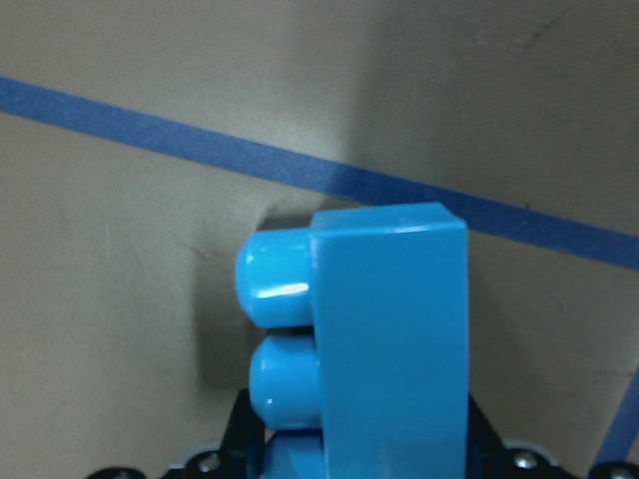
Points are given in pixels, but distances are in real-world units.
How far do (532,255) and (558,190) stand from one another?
21 mm

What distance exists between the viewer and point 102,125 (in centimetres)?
13.4

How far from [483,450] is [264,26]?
125mm

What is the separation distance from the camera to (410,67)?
12.8 cm

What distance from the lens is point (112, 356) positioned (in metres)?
0.153

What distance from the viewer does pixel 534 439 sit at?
156mm

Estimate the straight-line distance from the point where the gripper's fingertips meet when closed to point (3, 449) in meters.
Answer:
0.126

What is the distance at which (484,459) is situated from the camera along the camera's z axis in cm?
11.5

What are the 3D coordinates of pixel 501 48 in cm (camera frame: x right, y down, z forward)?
(4.9, -5.3, 12.7)

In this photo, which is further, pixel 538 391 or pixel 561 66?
pixel 538 391

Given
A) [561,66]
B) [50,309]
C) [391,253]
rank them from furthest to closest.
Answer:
[50,309] → [561,66] → [391,253]

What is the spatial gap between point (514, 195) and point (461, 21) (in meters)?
0.051

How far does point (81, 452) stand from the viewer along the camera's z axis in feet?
0.532

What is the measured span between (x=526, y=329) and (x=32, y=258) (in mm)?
157

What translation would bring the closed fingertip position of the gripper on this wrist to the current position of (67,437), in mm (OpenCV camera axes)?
(-101, 11, 0)

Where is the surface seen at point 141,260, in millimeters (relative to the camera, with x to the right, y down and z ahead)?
(-56, 6, 144)

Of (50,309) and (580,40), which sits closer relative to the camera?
(580,40)

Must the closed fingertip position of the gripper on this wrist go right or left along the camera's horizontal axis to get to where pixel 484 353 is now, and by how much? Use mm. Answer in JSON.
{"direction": "right", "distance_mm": 40}

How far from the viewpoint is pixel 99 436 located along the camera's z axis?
160 mm

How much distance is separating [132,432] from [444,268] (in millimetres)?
123

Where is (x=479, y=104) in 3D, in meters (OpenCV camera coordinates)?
(0.044, -0.039, 0.130)

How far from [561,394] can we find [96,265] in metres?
0.155

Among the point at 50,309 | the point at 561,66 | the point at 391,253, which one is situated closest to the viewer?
the point at 391,253

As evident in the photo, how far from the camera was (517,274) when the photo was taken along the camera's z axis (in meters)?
0.142

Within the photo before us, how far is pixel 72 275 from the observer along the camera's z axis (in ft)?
0.479
